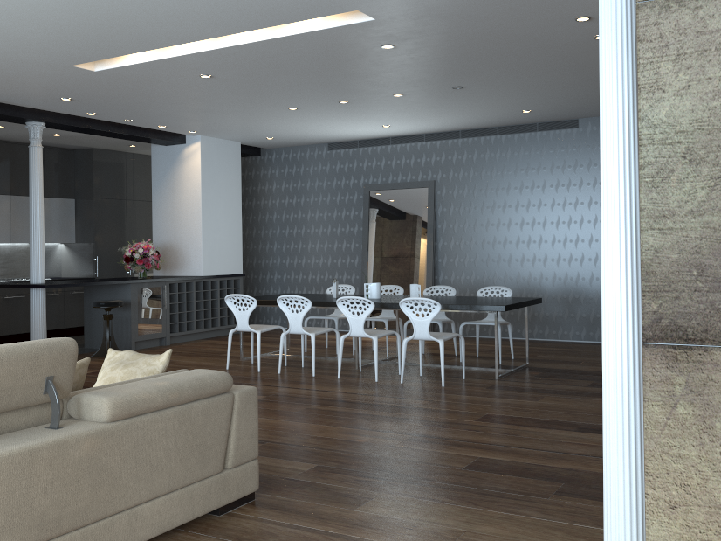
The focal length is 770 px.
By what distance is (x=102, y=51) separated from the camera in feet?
21.2

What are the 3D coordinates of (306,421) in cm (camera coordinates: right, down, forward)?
(-40, 114, 587)

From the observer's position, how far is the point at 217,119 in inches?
391

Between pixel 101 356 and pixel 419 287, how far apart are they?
13.8ft

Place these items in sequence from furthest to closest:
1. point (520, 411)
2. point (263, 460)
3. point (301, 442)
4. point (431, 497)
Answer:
point (520, 411), point (301, 442), point (263, 460), point (431, 497)

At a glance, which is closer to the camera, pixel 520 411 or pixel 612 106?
pixel 612 106

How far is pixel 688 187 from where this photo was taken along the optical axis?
2207 millimetres

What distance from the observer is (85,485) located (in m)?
3.09

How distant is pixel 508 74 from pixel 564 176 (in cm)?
319

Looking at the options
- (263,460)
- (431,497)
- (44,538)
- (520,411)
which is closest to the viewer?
(44,538)

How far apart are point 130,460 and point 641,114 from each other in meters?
2.42

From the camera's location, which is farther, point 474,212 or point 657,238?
point 474,212

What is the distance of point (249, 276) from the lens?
43.3ft

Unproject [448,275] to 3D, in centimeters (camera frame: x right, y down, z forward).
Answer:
(129, 8, 1136)

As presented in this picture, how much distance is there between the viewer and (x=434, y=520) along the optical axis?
146 inches

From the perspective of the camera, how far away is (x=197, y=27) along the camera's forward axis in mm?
5833

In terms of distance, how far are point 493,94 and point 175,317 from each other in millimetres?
5428

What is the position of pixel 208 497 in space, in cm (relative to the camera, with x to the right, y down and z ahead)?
(-72, 108, 372)

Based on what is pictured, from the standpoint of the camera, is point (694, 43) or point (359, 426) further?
point (359, 426)

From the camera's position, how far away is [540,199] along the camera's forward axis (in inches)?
419

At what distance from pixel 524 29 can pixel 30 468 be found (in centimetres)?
480

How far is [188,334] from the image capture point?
11237 mm

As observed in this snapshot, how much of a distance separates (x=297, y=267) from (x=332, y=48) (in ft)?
21.3
